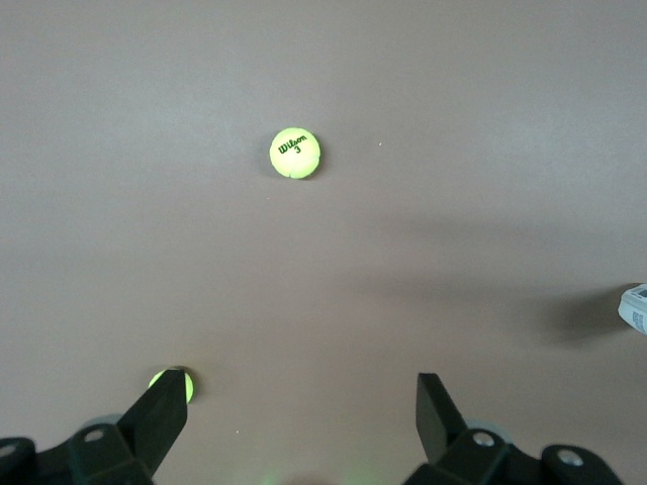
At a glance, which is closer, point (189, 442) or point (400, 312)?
point (400, 312)

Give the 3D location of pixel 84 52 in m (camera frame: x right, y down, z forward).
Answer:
(-0.346, -0.278, 0.554)

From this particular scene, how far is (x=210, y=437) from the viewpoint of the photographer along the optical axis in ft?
2.195

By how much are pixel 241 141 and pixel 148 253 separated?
0.227 m

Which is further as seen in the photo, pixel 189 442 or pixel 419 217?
pixel 189 442

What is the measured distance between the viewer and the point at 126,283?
61.9 cm

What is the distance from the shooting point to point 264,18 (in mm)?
542

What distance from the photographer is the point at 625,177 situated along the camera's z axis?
576 millimetres

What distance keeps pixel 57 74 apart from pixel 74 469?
25.39 inches

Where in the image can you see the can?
(635,307)

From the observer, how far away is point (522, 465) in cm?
10.3

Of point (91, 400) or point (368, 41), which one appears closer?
point (368, 41)

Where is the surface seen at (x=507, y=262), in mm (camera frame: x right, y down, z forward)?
(280, 24, 603)

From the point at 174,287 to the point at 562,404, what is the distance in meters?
0.665

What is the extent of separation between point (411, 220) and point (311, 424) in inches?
14.98

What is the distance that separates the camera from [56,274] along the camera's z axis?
0.618m

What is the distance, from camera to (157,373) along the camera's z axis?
2.126 feet

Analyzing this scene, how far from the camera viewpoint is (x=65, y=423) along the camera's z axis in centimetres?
66.9
